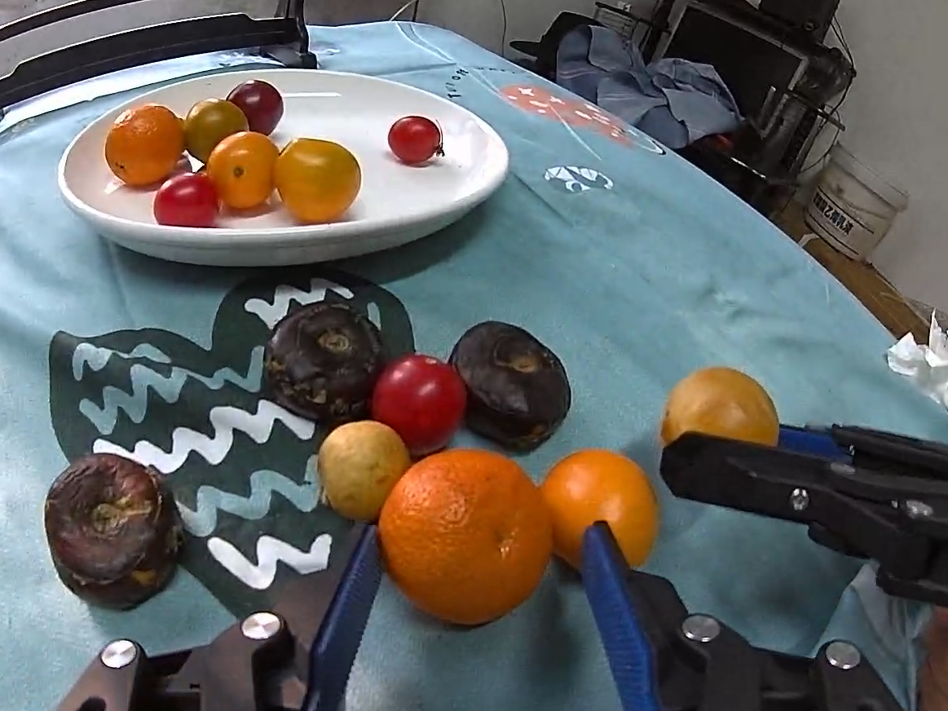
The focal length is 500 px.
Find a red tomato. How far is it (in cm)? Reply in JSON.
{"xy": [418, 399], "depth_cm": 14.4}
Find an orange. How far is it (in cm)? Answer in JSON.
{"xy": [463, 524], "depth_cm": 10.8}
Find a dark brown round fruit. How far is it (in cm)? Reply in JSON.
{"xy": [110, 510], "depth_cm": 10.1}
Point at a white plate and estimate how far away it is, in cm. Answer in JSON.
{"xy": [445, 182], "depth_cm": 26.8}
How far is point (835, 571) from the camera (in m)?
0.16
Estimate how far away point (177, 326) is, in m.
0.16
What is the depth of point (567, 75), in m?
0.99
